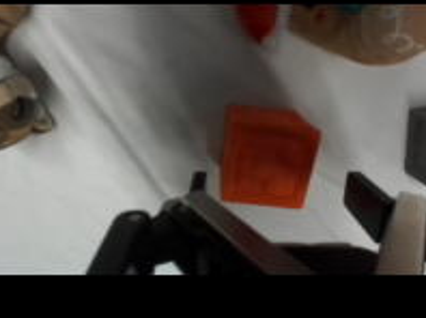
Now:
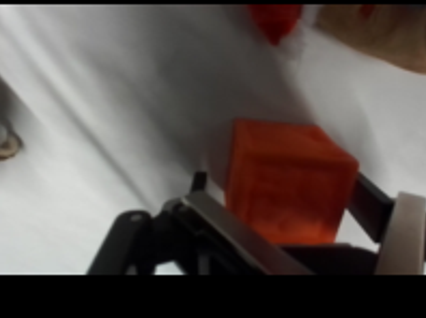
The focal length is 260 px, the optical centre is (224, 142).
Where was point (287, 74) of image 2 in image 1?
[270, 67]
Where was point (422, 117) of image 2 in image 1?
[381, 104]
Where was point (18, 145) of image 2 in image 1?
[52, 123]
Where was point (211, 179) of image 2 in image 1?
[209, 156]
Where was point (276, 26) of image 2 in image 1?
[258, 28]
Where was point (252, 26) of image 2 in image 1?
[242, 29]
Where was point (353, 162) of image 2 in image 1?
[317, 132]
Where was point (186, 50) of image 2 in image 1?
[189, 47]
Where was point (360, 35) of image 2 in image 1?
[318, 34]
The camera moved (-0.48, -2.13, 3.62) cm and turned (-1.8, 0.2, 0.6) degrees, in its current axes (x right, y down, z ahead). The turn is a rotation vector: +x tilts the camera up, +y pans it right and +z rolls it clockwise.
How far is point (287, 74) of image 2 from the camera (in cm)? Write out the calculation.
In image 1: (270, 67)
Lens distortion: small
Without the rotation = (270, 67) rotated by (1.8, -0.2, -0.6) degrees = (269, 58)
Disparity in x = 269 - 287 = -18 px
Pixels from centre = 269 - 224 = 45 px
Depth = (focal length · move right - pixels from centre · move ahead) / disparity = (260 · (-0.48) - 45 · 3.62) / (-18) = (-124.8 - 162.9) / (-18) = -287.7 / (-18) = 16.0 cm
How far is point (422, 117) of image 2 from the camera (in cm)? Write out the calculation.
In image 1: (381, 104)
Lens distortion: small
Without the rotation = (381, 104) rotated by (1.8, -0.2, -0.6) degrees = (380, 94)
Disparity in x = 380 - 422 = -42 px
Pixels from centre = 380 - 224 = 156 px
Depth = (focal length · move right - pixels from centre · move ahead) / disparity = (260 · (-0.48) - 156 · 3.62) / (-42) = (-124.8 - 564.72) / (-42) = -689.52 / (-42) = 16.4 cm
